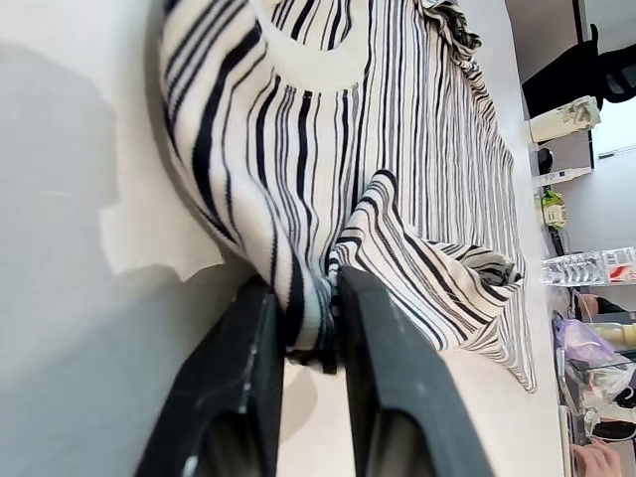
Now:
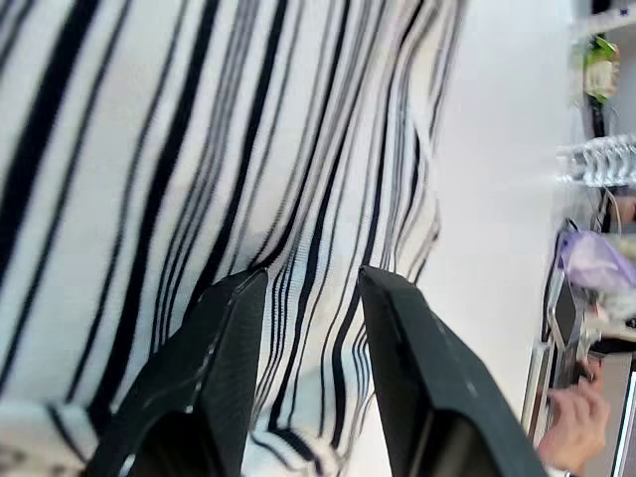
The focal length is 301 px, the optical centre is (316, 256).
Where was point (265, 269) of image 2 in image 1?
moved
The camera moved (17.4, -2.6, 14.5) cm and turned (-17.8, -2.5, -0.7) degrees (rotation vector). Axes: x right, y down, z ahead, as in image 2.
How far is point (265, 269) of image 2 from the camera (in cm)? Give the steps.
Same point in image 1: it moved, so can't triangulate
Depth by eye ≈ 9.9 cm
